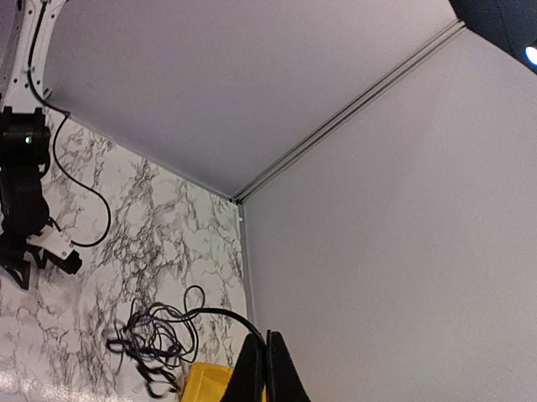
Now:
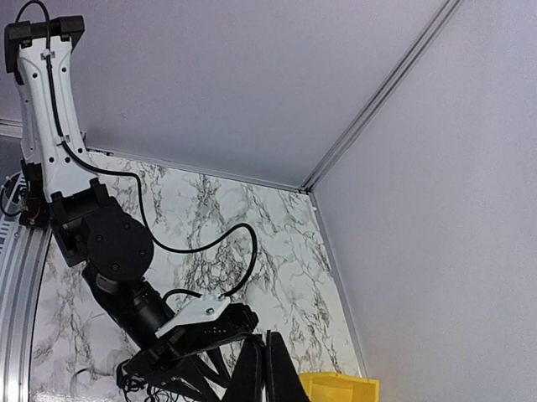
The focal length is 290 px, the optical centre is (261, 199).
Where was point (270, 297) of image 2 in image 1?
[179, 285]
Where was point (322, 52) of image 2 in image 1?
[282, 76]
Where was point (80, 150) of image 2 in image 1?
moved
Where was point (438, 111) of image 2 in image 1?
[373, 152]
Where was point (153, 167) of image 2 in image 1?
[102, 140]
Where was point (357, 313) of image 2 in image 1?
[260, 322]
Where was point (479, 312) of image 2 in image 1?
[375, 336]
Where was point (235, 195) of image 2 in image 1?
[169, 186]
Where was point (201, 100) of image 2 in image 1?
[163, 90]
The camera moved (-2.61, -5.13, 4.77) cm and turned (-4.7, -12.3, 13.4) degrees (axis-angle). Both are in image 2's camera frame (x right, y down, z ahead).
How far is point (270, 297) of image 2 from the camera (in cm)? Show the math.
Match in image 1: (179, 285)
Lens distortion: too large to triangulate
Depth ≈ 63.7 cm
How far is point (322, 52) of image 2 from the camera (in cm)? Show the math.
Match in image 1: (282, 76)
Lens distortion: too large to triangulate
Depth ≈ 63.3 cm
